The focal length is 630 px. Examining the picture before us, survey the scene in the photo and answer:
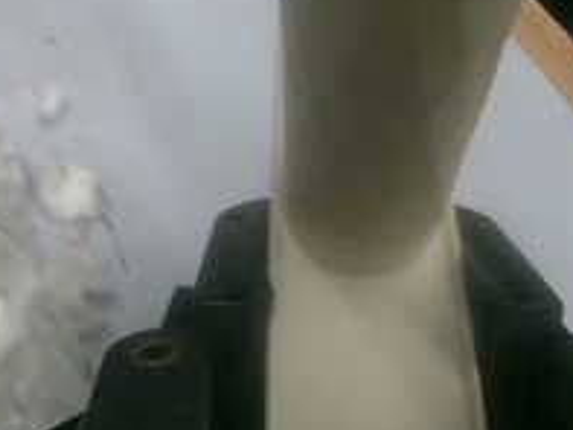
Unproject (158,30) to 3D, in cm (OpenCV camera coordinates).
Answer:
(-5.7, -8.2, 28.6)

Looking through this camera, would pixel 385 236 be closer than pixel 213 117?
Yes

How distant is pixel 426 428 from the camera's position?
0.251 ft

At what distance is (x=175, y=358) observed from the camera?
71 mm

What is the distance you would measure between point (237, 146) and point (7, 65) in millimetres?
93

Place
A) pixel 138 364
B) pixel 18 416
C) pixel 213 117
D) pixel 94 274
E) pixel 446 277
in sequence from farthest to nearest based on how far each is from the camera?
1. pixel 213 117
2. pixel 94 274
3. pixel 18 416
4. pixel 446 277
5. pixel 138 364

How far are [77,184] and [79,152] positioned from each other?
15 millimetres

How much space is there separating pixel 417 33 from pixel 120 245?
17.1 centimetres

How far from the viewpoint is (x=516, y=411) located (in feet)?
0.264

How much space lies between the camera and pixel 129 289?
212 millimetres

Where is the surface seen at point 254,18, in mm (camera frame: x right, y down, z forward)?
(-16, -97, 315)

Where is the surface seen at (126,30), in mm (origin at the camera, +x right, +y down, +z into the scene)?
(-70, -80, 279)

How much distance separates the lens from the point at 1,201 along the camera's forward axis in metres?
0.212

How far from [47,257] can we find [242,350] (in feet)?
0.483

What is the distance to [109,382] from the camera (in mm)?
67

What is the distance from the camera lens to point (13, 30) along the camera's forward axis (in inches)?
10.07

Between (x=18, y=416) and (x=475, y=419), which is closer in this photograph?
(x=475, y=419)

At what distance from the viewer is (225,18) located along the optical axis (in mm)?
307

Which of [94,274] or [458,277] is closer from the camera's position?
[458,277]

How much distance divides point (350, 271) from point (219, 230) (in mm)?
21

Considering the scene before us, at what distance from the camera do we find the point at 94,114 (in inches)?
9.75

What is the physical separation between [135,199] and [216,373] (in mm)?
163

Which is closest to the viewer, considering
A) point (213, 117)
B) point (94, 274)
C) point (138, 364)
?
point (138, 364)
